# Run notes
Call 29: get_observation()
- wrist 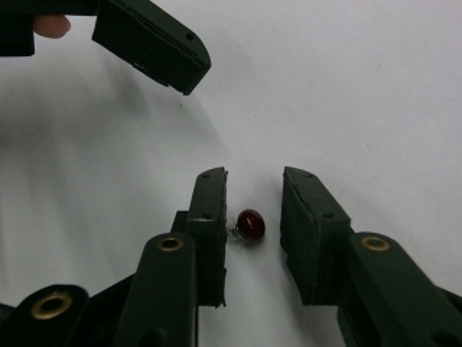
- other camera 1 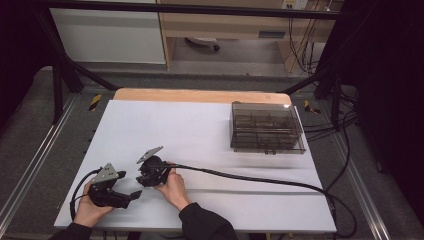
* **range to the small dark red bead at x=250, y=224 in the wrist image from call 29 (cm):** 10.2
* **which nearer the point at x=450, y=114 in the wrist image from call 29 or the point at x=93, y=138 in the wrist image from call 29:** point at x=450, y=114 in the wrist image from call 29
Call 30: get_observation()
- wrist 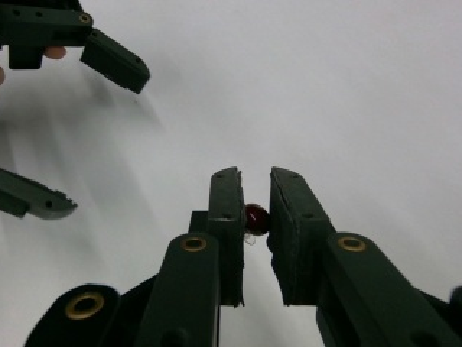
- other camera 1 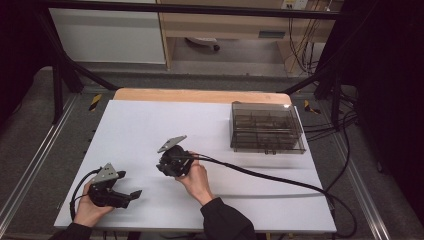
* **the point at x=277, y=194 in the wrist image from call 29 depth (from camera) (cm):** 11.7
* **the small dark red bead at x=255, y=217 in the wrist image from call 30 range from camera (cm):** 8.8
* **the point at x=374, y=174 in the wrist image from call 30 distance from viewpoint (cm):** 18.1
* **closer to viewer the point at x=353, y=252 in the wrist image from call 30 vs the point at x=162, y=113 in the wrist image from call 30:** point at x=353, y=252 in the wrist image from call 30
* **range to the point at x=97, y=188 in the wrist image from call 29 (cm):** 13.2
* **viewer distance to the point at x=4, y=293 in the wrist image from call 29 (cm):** 11.8
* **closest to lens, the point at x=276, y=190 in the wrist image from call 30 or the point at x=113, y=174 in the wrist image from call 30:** point at x=276, y=190 in the wrist image from call 30
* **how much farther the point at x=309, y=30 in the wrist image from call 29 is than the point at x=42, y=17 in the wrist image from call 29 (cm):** 5.2
